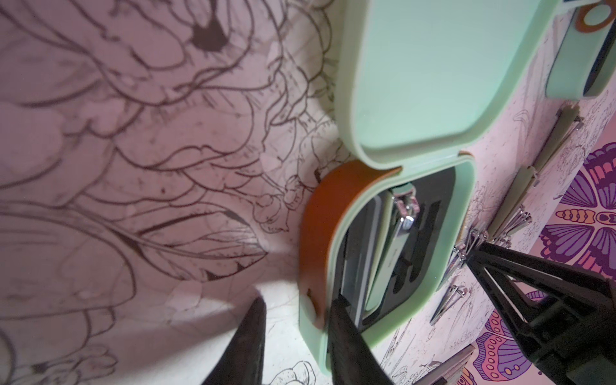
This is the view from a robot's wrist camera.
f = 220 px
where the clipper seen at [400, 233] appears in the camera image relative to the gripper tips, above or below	above
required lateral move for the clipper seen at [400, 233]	right
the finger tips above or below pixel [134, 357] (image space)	above
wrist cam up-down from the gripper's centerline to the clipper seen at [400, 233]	up by 2.5 centimetres
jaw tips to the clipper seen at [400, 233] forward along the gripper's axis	2.0 centimetres
